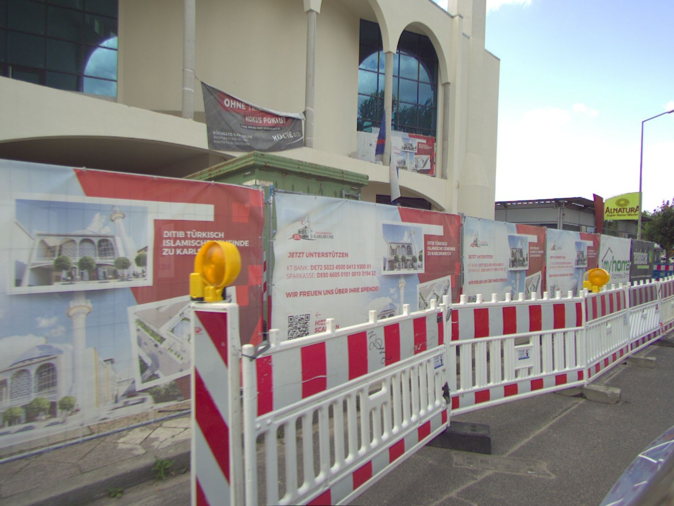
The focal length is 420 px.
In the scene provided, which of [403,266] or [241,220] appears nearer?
[241,220]

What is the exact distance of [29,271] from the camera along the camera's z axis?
2579 millimetres

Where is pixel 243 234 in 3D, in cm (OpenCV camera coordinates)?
(-82, -15, 363)

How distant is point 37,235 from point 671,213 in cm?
5126

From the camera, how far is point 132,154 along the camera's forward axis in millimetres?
13232

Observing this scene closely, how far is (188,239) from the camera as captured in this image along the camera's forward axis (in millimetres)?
3329

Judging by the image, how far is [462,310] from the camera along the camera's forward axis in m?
6.30

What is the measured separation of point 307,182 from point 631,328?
17.0 feet

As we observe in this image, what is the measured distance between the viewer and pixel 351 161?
15.0 metres

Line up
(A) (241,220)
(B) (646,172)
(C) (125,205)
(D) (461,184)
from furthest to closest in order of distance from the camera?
(B) (646,172) > (D) (461,184) > (A) (241,220) > (C) (125,205)

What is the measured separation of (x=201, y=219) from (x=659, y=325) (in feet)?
25.7

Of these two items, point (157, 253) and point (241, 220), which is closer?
point (157, 253)

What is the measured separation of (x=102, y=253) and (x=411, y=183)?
15.6 metres

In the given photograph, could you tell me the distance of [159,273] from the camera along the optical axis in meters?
3.15

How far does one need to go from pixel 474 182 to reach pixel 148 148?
50.3ft

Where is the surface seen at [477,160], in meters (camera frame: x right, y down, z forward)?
(7.09, -4.48, 21.46)

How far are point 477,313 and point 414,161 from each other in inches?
540

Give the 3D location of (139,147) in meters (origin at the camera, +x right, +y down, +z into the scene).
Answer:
(-5.90, -3.03, 12.16)

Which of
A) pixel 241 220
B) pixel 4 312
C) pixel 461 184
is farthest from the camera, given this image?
pixel 461 184

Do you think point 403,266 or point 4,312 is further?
point 403,266

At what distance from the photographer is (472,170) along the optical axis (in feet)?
69.8

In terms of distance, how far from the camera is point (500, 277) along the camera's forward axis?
713cm

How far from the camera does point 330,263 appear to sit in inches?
171
